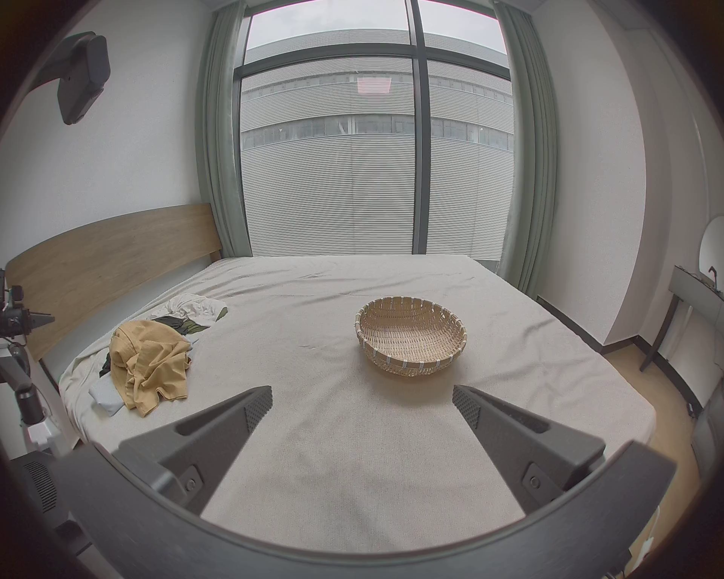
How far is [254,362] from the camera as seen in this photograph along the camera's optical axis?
1.461 feet

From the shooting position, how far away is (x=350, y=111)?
1.116 meters

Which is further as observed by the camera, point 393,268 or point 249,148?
point 249,148

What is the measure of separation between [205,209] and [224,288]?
86.3cm

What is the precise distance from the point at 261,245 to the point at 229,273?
49.5 centimetres

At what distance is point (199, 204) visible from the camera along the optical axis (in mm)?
1127

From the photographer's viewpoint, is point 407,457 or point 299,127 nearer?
point 407,457

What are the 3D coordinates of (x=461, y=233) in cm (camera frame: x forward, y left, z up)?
(136.5, -77.0, 43.4)

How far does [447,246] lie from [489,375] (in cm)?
122.2

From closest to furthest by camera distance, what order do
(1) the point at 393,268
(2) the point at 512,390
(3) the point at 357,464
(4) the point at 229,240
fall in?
(3) the point at 357,464 → (2) the point at 512,390 → (1) the point at 393,268 → (4) the point at 229,240

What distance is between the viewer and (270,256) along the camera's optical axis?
152.9 cm

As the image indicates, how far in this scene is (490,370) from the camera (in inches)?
15.26

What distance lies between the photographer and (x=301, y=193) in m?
1.357

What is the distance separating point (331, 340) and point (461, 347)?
32.9 cm

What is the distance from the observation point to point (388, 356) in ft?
1.154

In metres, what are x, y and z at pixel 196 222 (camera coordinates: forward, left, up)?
(1.106, 1.186, 0.482)

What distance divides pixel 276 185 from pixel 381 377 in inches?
60.29

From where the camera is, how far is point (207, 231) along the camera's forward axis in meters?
1.230

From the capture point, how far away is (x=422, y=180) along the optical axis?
1.216m

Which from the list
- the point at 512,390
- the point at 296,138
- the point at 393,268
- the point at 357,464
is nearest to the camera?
the point at 357,464

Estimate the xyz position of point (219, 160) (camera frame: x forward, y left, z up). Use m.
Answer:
(1.060, 1.026, 0.943)

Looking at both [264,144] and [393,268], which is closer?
[393,268]

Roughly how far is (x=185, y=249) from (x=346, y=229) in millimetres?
1168
